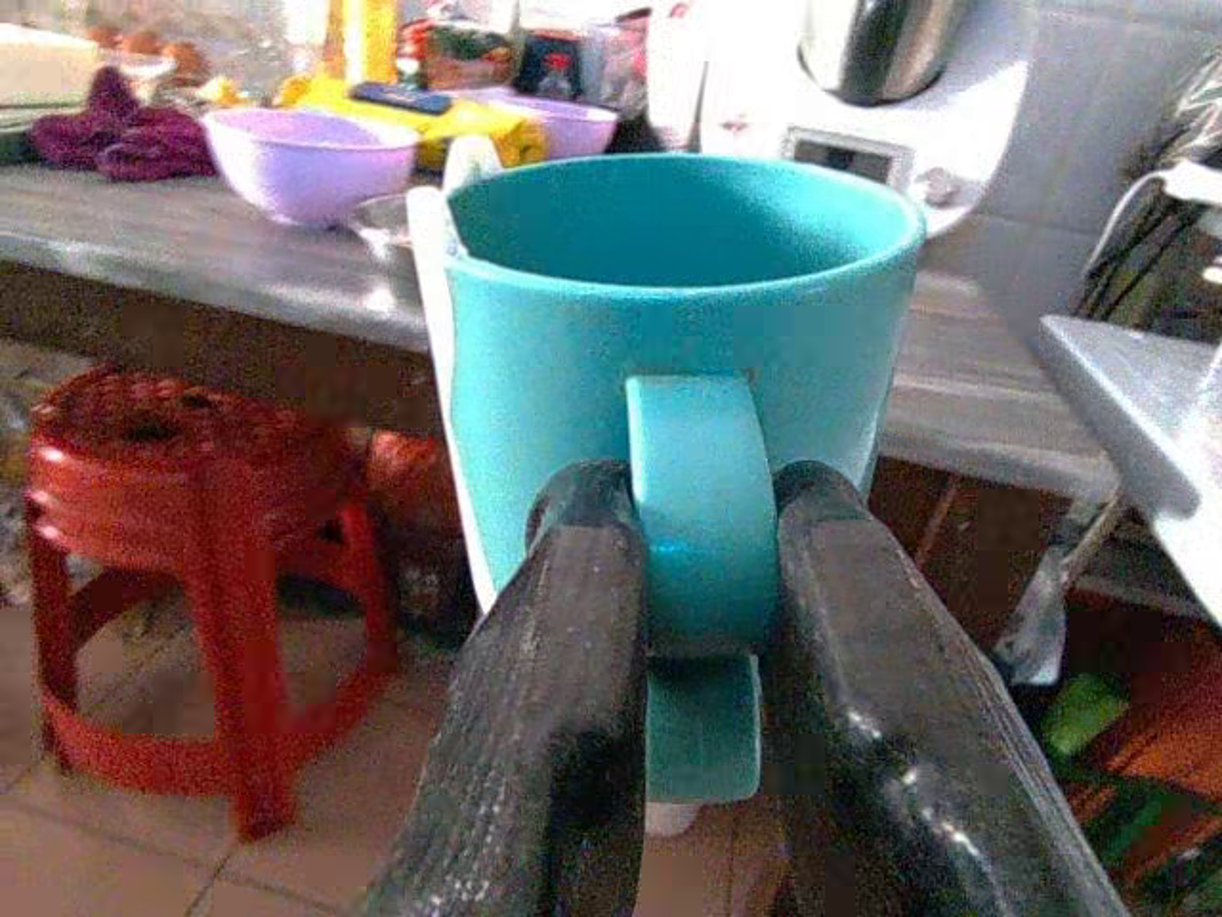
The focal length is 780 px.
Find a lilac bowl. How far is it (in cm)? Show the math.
Position in the image: (298, 163)
Opposite edges: (218, 167), (411, 167)
Apparent size = 411 - 218 = 193 px
Physical size ≈ 13.2 cm
Depth = focal length * physical size / apparent size = 780 * 13.2 / 193 = 53.3 cm
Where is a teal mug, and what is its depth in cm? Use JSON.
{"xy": [684, 316], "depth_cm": 8.7}
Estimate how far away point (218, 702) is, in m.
0.820
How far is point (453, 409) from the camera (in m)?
0.118
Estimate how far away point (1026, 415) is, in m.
0.459
